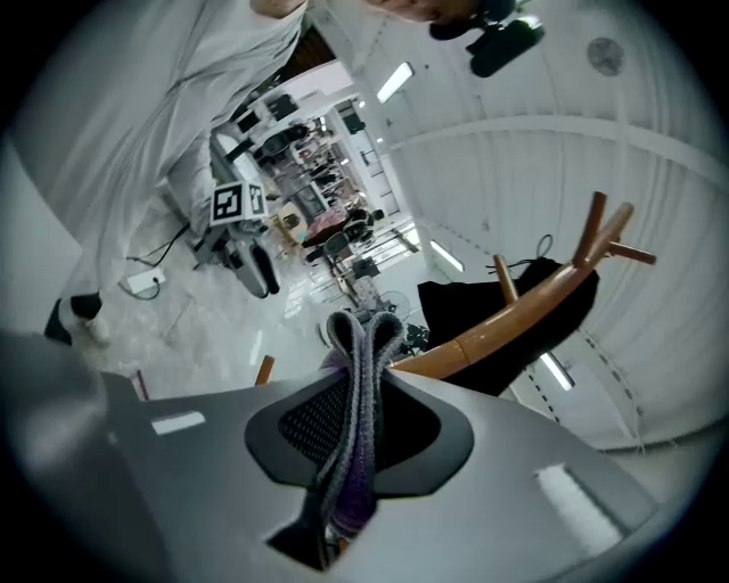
**Question:** which one is more distant the pole near (512, 320) or the surface at (461, 218)
**Answer:** the surface at (461, 218)

**Question:** dist the surface at (415, 206) to the pole near (512, 320) in metres?
**Answer:** The distance is about 4.7m.

**Question:** From the camera's point of view, which is nearer: the surface at (366, 294) or the surface at (451, 245)?
**Answer:** The surface at (451, 245), I think.

**Question:** Say which is nearer to the lens: the surface at (415, 206) or the surface at (312, 278).
**Answer:** It's the surface at (312, 278).

**Question:** From the camera's point of view, is the surface at (325, 349) more than 5.4m away?
**Answer:** No

**Question:** Depth of the surface at (440, 179) from the viewer in metres?
**Answer:** 2.6m or so.

